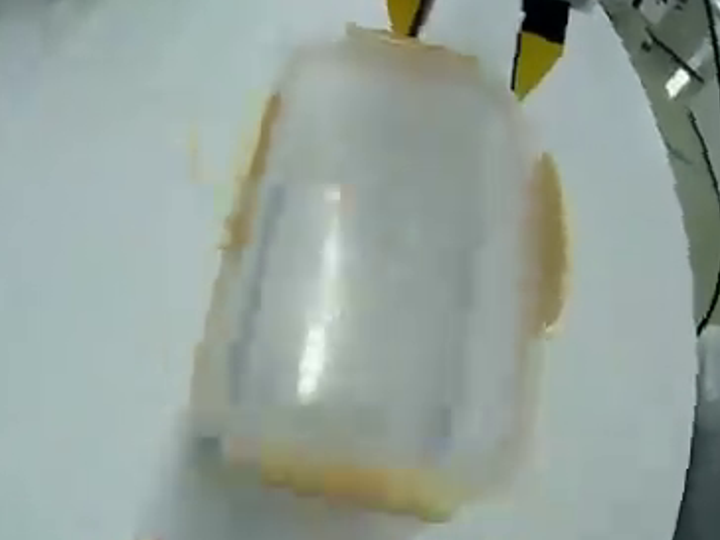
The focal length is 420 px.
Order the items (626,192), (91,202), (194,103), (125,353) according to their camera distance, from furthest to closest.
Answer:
(626,192) → (194,103) → (91,202) → (125,353)

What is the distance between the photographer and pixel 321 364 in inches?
7.24

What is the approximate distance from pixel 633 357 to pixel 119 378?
293 millimetres

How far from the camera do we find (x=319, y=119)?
0.764ft

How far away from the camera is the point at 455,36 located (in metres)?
0.29

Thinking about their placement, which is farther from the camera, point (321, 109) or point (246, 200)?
point (321, 109)

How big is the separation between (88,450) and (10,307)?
0.09 m

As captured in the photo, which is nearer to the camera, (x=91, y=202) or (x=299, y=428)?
(x=299, y=428)

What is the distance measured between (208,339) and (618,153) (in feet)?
1.07

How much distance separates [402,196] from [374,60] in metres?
0.11

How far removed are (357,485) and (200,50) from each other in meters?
0.28

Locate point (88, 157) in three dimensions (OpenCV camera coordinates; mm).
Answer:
(-152, -75, 202)

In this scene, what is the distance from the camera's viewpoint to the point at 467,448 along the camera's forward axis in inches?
7.21

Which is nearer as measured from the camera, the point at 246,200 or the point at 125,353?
the point at 125,353

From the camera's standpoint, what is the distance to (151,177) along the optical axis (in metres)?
0.20

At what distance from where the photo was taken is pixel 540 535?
17.4 cm

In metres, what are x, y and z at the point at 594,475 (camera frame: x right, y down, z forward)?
(0.140, 0.105, 0.191)

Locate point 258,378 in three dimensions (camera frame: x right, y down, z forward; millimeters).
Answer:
(-45, 48, 176)

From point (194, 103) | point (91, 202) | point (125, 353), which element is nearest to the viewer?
point (125, 353)

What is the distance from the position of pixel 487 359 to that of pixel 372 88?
0.17 m

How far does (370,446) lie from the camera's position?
0.574 ft

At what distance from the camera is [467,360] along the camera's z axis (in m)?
0.20

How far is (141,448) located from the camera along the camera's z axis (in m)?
0.15
